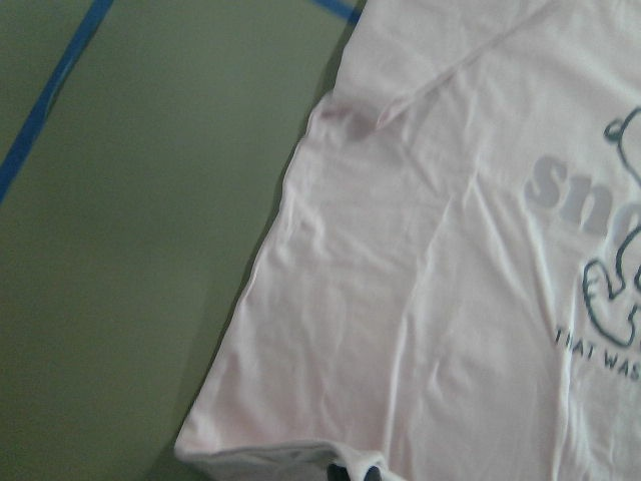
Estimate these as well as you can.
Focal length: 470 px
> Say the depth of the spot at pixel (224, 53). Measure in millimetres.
291 mm
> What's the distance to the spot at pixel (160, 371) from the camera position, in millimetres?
265 mm
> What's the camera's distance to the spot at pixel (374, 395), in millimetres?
281 mm
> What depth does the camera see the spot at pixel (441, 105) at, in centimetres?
30.9 cm
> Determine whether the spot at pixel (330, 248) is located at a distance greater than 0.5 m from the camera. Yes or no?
no
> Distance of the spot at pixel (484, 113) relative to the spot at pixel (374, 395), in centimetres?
19.8 cm
